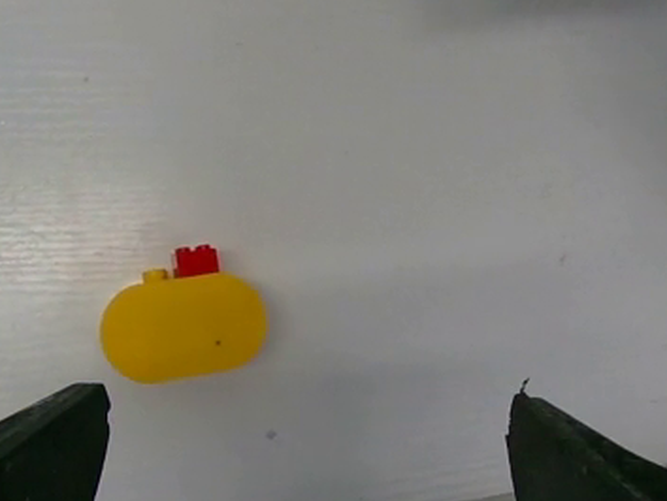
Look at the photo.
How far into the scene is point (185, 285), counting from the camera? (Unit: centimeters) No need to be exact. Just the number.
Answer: 28
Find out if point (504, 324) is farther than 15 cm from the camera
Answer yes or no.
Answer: Yes
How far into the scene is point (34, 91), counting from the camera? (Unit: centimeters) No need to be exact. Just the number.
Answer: 30
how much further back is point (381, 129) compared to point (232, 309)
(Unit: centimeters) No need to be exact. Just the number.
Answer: 5
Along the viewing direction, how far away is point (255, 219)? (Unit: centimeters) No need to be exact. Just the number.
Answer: 32
